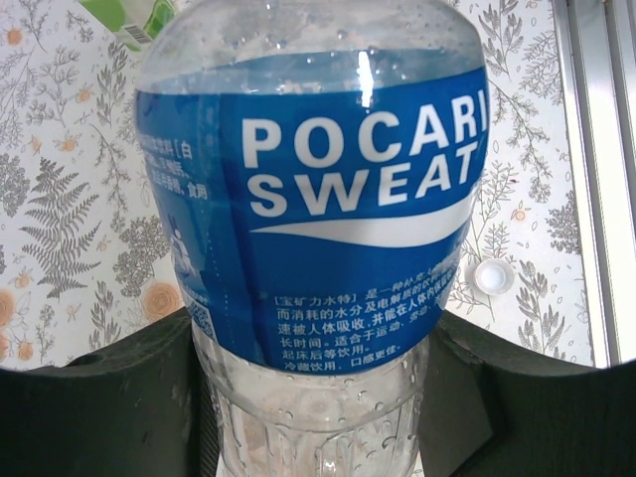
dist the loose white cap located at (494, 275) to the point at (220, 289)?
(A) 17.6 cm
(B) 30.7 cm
(B)
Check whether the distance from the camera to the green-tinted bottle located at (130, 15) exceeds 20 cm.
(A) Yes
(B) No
(A)
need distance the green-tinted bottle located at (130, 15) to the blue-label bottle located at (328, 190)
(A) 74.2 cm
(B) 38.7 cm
(B)
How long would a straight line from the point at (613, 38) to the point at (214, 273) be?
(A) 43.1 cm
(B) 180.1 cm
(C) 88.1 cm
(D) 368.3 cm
(A)
